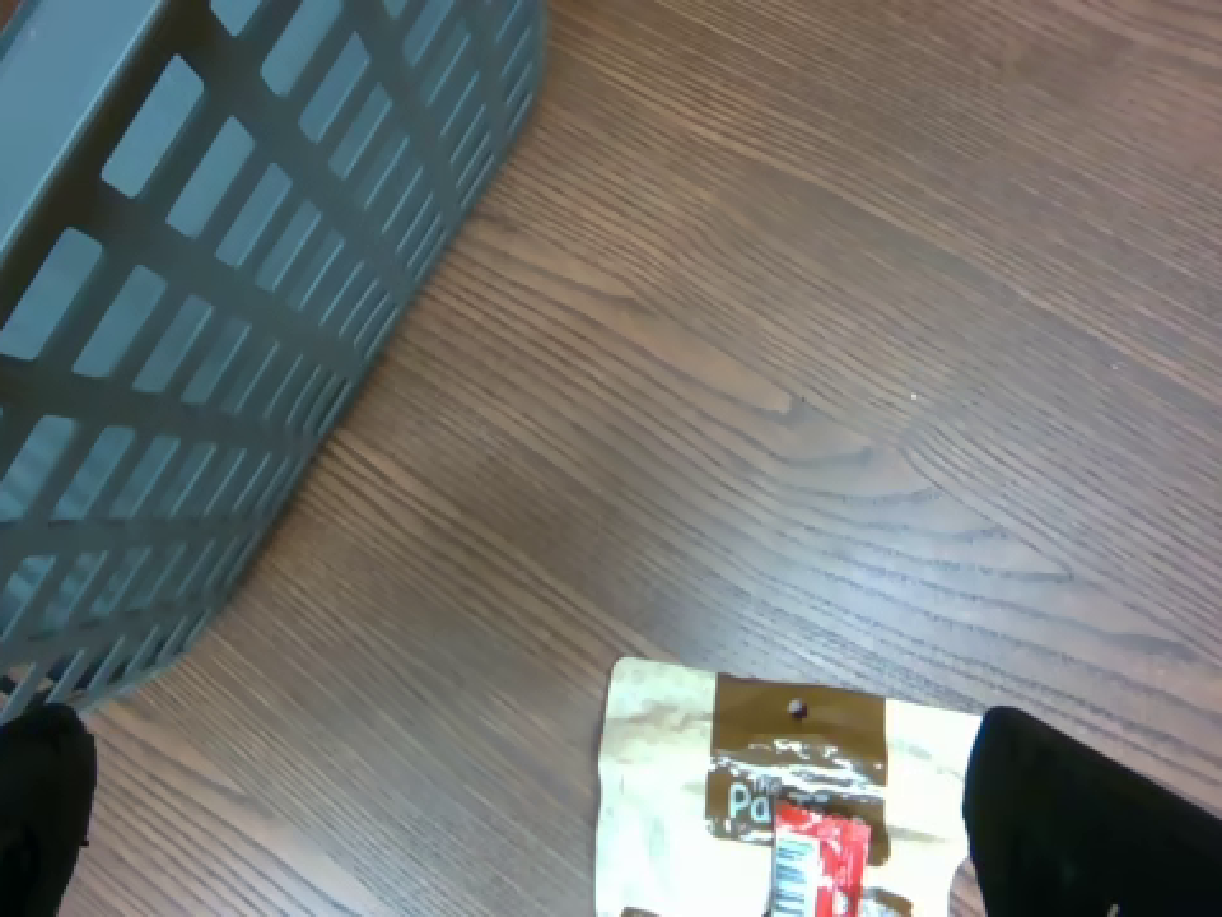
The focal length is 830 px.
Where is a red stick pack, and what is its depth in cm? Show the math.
Position in the image: (818, 849)
Opposite edges: (775, 858), (864, 862)
Apparent size = sqrt((864 - 775)**2 + (862 - 858)**2) = 89 px
Real size ~ 3.3 cm
Distance from the camera = focal length * real size / apparent size = 830 * 3.3 / 89 = 30.8 cm
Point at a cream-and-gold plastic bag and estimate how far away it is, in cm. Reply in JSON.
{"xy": [724, 742], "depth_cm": 33.7}
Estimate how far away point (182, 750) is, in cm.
38.4
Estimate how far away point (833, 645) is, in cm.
35.0
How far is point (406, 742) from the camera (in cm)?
37.0
